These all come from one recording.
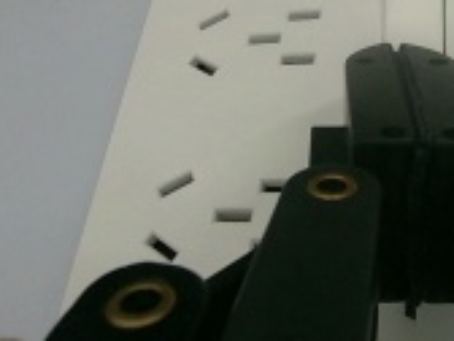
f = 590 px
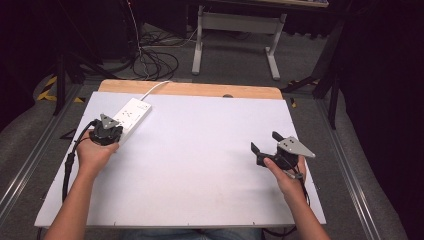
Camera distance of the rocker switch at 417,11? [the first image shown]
5.1 inches.
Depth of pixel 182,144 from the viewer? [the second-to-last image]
5.4 inches.
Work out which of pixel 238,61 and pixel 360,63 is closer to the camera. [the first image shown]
Pixel 360,63.
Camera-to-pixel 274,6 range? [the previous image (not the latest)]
5.8 inches.
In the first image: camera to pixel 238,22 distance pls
5.8 inches.
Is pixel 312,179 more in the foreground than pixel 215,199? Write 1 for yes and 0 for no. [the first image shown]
1
